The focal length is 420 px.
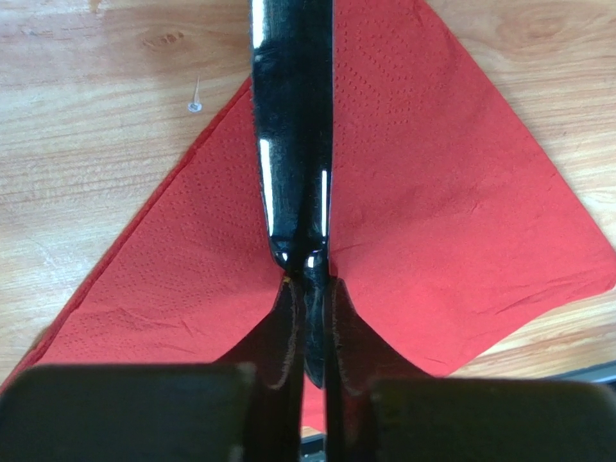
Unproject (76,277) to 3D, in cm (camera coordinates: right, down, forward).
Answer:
(-7.1, 1.4, 12.9)

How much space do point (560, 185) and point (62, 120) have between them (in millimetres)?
153

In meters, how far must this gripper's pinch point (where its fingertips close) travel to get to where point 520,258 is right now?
0.088

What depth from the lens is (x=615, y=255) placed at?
0.618 feet

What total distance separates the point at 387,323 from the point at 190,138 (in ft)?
0.400

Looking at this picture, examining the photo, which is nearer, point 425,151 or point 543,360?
point 425,151

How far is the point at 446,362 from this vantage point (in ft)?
0.750

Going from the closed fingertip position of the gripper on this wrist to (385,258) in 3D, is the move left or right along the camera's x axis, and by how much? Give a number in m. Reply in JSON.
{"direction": "right", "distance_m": 0.025}

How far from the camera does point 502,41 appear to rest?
102 mm

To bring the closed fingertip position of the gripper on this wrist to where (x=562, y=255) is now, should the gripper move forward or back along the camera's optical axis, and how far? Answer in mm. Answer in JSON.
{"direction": "forward", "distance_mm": 26}

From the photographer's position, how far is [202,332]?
0.536ft

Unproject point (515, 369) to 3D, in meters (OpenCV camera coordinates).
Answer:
(0.143, 0.096, 0.280)

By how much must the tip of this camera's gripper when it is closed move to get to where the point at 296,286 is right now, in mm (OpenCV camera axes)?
(-7, -3, -20)

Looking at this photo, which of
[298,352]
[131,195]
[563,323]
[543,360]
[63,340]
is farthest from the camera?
[543,360]

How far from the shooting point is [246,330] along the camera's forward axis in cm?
16.7

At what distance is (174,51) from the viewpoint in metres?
0.088

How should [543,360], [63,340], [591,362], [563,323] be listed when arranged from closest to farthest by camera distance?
[63,340] → [563,323] → [543,360] → [591,362]

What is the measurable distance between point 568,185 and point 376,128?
0.085m

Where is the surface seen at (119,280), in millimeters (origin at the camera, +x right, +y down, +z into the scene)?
(-59, 15, 132)

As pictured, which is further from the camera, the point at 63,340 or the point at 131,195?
the point at 63,340

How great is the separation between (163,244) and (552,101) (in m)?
0.121

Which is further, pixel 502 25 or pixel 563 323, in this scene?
pixel 563 323

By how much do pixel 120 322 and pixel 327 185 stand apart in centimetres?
9.1

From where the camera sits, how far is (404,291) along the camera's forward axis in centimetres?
17.0

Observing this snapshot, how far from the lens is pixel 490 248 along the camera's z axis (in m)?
0.162

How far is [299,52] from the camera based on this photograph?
0.291 feet
